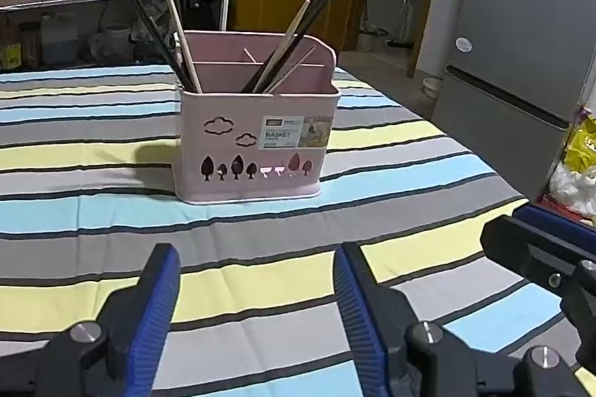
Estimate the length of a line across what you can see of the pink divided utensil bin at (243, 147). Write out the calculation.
True size ~ 13.8 cm
Opposite edges: (180, 115), (332, 125)
Apparent size = sqrt((332 - 180)**2 + (125 - 115)**2) = 152 px
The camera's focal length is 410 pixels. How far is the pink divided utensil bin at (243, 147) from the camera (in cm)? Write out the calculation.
Depth = focal length * true size / apparent size = 410 * 13.8 / 152 = 37.2 cm
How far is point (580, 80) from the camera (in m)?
0.929
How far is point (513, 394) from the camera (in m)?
0.060
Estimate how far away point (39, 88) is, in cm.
58.7
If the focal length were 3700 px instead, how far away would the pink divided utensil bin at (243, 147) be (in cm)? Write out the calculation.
Depth = focal length * true size / apparent size = 3700 * 13.8 / 152 = 335.9 cm
